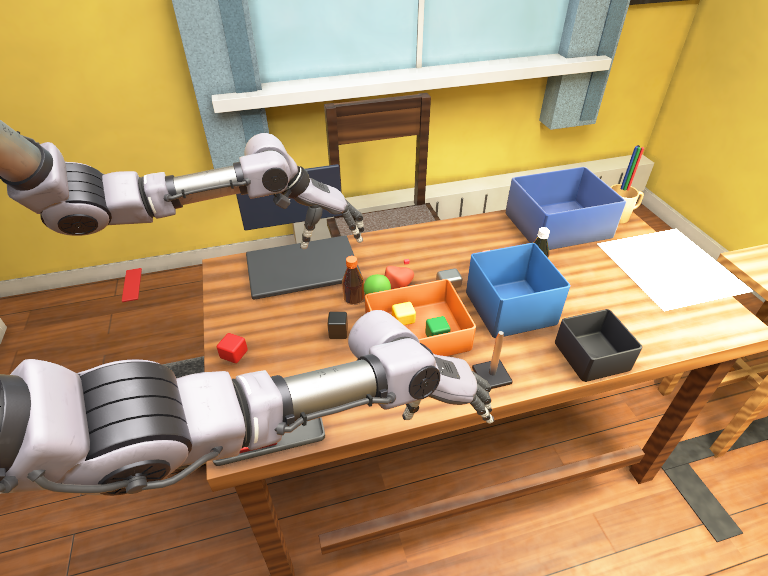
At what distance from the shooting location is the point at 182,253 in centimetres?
257.0

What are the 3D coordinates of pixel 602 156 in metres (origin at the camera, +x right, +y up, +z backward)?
(1.263, 0.760, -2.924)

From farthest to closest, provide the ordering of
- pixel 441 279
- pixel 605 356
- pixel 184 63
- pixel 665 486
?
pixel 184 63
pixel 665 486
pixel 441 279
pixel 605 356

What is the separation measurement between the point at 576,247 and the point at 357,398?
114.7cm

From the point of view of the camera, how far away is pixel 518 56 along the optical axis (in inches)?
92.41

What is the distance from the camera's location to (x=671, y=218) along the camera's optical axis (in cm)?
285.8

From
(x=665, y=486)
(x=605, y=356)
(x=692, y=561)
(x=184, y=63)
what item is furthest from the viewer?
(x=184, y=63)

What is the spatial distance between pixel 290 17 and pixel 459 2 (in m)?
0.71

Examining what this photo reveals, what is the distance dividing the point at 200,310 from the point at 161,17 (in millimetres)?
1222

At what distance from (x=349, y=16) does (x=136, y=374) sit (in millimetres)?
2001

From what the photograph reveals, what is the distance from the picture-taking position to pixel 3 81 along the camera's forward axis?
6.233 ft

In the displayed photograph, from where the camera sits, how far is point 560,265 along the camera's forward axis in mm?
1437

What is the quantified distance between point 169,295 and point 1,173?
188.3 centimetres

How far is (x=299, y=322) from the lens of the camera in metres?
1.27

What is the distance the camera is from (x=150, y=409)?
1.329 ft

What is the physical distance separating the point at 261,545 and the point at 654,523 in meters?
1.24

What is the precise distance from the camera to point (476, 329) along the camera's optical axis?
1251 millimetres

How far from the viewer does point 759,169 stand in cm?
232.6

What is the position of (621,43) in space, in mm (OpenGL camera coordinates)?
(1171, 1205, -2494)

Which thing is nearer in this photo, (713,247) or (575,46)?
(575,46)

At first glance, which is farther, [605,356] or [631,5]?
[631,5]

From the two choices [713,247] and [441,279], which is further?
[713,247]

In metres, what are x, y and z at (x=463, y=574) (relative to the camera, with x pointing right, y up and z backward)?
(0.240, -0.863, -1.524)
